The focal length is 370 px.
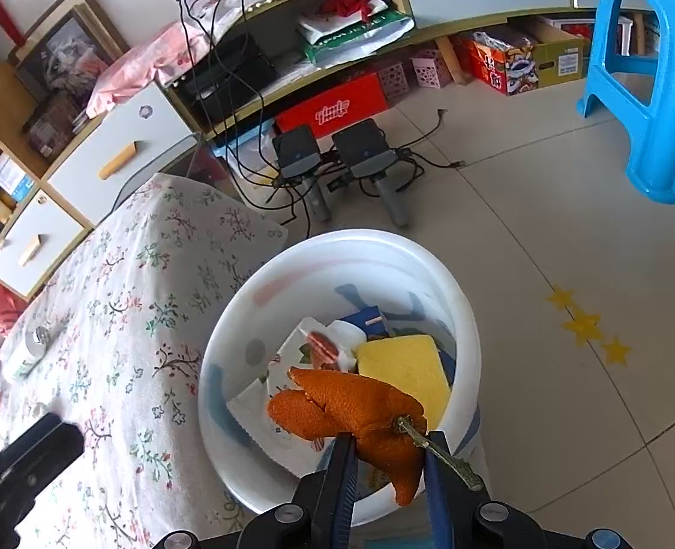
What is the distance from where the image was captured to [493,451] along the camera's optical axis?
1.300 feet

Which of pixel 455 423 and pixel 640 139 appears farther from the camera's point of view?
pixel 640 139

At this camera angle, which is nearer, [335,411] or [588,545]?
[588,545]

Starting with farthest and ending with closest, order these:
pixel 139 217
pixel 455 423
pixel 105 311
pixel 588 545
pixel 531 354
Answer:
pixel 531 354 → pixel 139 217 → pixel 105 311 → pixel 455 423 → pixel 588 545

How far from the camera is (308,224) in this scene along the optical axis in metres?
0.759

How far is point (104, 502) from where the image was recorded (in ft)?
0.659

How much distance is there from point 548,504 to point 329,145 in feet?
2.870

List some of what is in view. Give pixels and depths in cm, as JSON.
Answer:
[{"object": "white basin", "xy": [341, 248], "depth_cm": 26.3}, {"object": "orange peel", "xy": [359, 414], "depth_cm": 11.0}, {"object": "red box", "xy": [332, 104], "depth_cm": 89.2}]

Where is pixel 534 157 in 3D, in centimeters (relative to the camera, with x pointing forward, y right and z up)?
(65.8, 38.8, 25.9)

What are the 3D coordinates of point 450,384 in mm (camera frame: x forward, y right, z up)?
(236, 77, -74)

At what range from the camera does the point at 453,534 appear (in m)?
0.060

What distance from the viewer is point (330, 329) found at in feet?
0.897

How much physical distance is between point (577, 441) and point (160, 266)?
20.37 inches

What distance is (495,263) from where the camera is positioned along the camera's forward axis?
0.553 metres

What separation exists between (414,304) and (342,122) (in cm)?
78.1

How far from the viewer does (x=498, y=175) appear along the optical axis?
660mm

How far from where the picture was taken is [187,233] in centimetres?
39.3

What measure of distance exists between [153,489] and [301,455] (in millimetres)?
107
